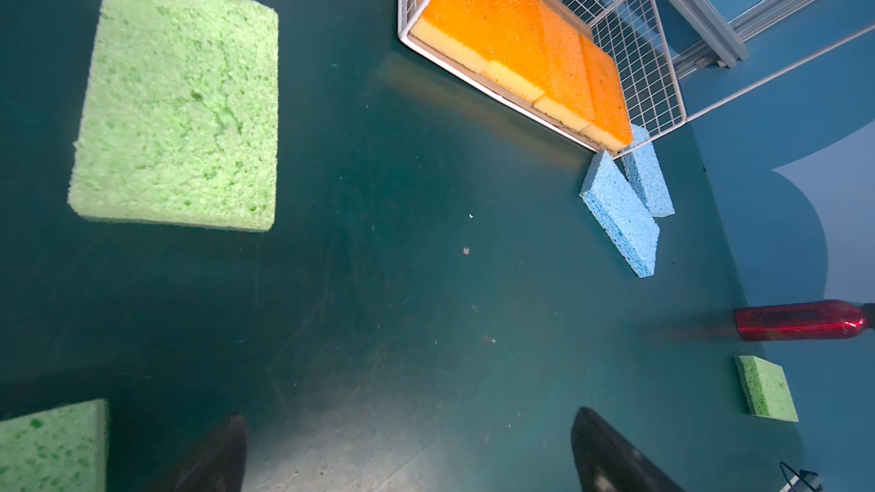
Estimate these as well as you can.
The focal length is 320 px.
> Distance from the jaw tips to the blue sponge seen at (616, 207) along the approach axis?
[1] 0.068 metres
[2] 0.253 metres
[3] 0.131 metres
2
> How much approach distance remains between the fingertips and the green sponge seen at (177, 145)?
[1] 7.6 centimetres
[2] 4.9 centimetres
1
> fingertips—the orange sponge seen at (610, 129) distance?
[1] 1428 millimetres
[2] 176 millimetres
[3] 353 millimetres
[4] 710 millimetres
3
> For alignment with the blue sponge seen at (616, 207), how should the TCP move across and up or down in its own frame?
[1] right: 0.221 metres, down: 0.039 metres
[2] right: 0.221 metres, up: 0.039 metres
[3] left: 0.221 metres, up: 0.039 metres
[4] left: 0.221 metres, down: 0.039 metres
1
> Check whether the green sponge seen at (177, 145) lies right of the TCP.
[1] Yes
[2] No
2
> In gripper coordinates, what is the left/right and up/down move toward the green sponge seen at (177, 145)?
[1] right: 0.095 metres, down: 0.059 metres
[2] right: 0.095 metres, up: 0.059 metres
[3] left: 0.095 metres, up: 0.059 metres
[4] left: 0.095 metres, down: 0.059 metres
3
